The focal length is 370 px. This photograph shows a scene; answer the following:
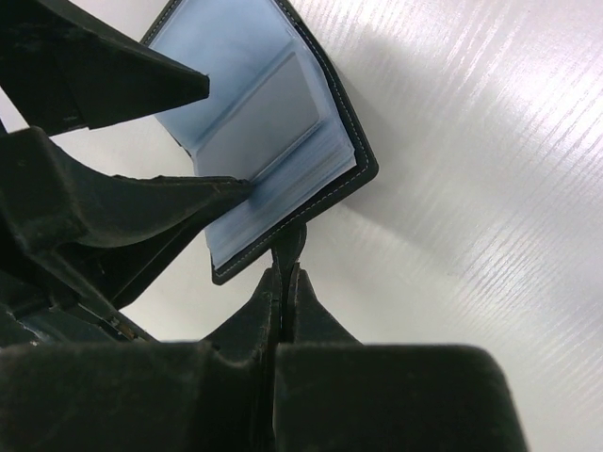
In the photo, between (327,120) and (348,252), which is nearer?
(327,120)

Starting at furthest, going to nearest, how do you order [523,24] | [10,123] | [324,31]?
[10,123]
[324,31]
[523,24]

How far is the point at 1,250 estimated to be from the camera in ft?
0.308

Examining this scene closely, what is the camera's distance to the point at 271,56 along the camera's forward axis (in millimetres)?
188

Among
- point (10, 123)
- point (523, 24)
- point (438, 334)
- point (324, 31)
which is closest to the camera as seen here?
point (523, 24)

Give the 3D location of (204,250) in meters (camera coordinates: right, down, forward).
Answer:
(-0.068, 0.015, 0.253)

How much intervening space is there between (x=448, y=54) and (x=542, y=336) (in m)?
0.149

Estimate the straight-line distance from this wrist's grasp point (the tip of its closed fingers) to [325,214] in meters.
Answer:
0.070

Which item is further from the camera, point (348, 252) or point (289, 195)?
point (348, 252)

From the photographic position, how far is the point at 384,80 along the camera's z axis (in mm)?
178

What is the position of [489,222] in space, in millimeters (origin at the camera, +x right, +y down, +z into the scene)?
(91, -3, 181)

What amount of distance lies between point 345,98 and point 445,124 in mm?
49

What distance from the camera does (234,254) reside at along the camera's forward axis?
17.4cm

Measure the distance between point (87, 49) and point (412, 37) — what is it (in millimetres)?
134

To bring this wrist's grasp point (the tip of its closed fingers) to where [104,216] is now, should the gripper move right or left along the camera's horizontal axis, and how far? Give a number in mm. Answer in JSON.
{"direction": "left", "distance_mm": 36}

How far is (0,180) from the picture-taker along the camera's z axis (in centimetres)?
6.2

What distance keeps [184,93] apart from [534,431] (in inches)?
10.35

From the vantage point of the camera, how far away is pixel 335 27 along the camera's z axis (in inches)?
7.00

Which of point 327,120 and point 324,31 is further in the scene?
point 324,31

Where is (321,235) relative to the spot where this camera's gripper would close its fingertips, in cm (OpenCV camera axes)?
(1.6, -1.5, 6.7)

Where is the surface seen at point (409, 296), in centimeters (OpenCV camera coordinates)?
(5.9, 3.8, 20.9)

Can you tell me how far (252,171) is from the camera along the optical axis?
178mm

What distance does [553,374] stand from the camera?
0.634ft

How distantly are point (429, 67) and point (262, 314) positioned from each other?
0.139 meters

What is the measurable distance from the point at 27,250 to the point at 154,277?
0.308 ft

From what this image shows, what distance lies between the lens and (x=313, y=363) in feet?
0.107

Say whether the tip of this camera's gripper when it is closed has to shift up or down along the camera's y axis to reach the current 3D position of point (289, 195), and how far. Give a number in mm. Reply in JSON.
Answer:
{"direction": "up", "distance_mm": 34}
